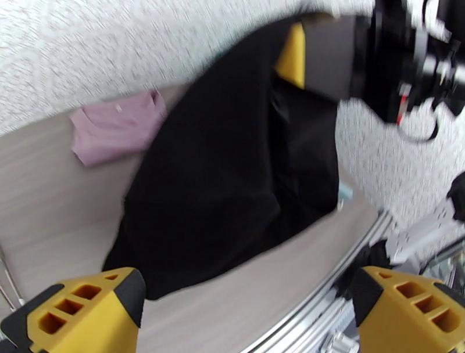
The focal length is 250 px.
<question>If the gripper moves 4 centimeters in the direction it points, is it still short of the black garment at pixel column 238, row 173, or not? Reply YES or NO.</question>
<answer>YES</answer>
